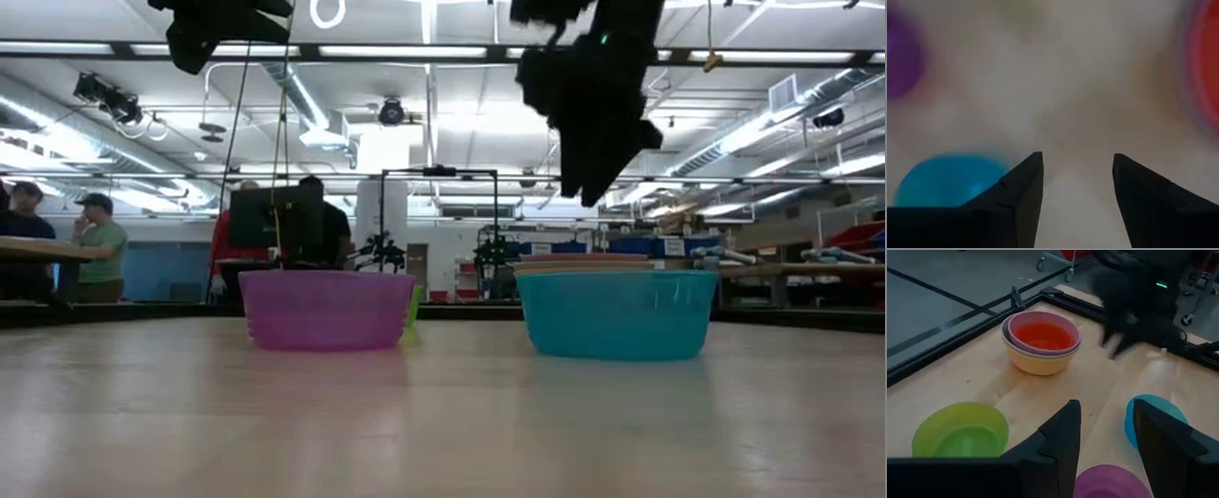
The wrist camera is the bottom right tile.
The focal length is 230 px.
the pink bowl at 1016,320 lateral offset from the jaws: Left 16.3 cm
the orange bowl at 1040,363 distance from fingertips: 36.7 cm
the pink bowl at 1016,320 forward separation from the fingertips along the gripper's axis: 40.2 cm
